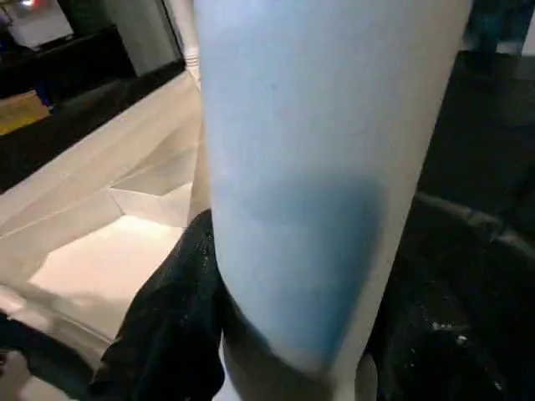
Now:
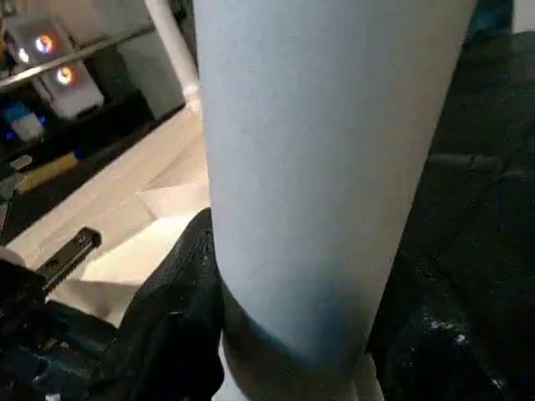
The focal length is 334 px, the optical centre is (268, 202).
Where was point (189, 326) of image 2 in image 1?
on the gripper
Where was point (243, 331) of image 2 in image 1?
on the gripper
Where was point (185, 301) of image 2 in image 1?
on the gripper
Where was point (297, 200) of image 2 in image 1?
out of view
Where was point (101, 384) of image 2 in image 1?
on the gripper
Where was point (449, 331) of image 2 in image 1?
on the gripper
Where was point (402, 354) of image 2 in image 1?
on the gripper
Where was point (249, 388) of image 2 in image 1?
on the gripper
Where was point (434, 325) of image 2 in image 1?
on the gripper
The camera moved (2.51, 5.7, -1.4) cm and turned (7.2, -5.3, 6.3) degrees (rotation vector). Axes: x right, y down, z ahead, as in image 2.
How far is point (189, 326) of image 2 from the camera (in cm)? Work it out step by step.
Match in image 1: it moves with the camera, so can't triangulate
Depth by eye ≈ 6.2 cm
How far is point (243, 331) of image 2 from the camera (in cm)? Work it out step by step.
Match in image 1: it moves with the camera, so can't triangulate
Depth by eye ≈ 7.3 cm
